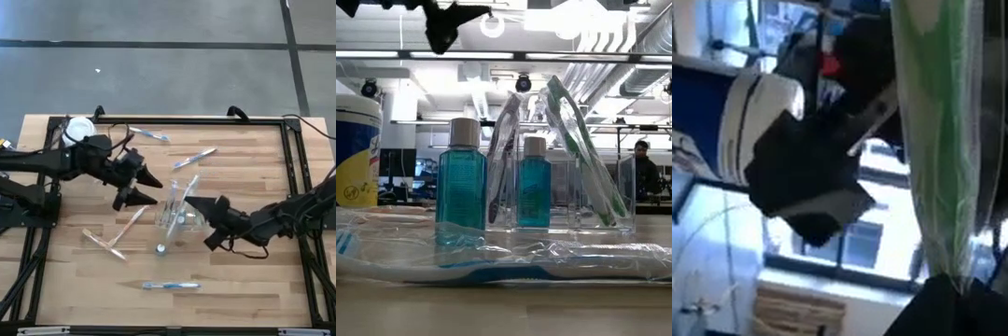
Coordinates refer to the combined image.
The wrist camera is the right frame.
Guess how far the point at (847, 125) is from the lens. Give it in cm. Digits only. 25.1
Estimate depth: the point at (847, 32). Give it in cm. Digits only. 26.3
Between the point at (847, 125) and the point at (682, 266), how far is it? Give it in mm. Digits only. 3604
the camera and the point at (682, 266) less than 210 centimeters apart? no
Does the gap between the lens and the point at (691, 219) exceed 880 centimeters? no
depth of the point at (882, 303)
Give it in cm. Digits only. 493.8
